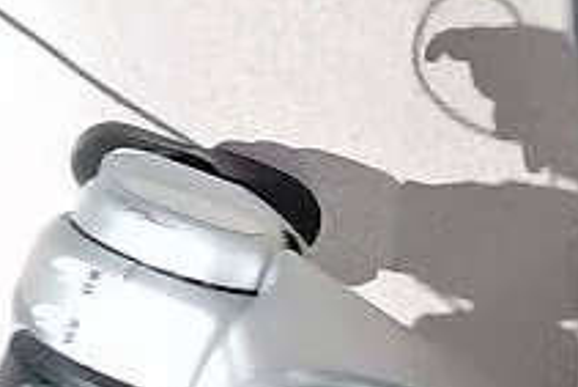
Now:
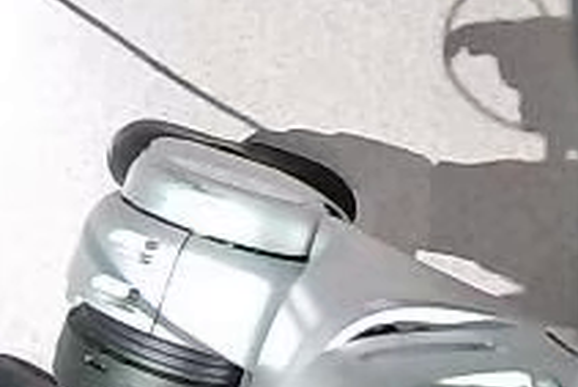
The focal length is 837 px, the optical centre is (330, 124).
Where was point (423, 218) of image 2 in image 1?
[386, 236]
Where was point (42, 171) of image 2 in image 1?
[2, 167]
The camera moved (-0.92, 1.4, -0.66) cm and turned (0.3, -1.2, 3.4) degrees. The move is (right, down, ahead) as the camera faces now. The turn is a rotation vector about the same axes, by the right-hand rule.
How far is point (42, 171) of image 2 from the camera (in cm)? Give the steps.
Match in image 1: (2, 167)
Lens distortion: small
Without the rotation = (2, 167) rotated by (-0.3, 1.2, -3.4) degrees = (25, 190)
Disparity in y = 190 - 171 = 19 px
Pixels from centre = 190 - 124 = 66 px
Depth = (focal length * move down - pixels from centre * move ahead) / disparity = (837 * 1.4 - 66 * (-0.66)) / 19 = (1171.8 - (-43.56)) / 19 = 1215.36 / 19 = 64.0 cm
